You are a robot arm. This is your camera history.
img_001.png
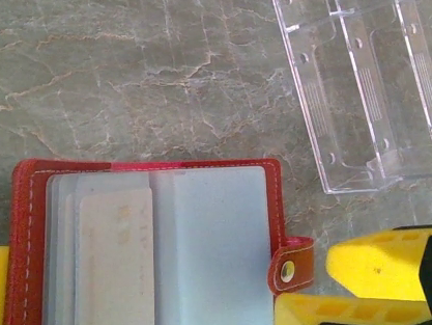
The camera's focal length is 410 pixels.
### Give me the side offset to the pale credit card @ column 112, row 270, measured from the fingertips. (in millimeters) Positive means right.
-36

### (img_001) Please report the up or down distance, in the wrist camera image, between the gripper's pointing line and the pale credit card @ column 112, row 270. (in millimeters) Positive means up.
-35

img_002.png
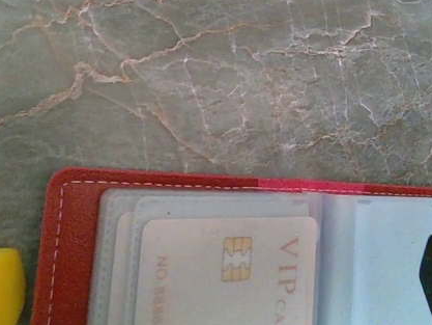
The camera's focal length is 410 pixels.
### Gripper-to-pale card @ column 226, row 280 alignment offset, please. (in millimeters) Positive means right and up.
[2, -16]

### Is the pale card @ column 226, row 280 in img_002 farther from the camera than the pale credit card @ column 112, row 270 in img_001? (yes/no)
No.

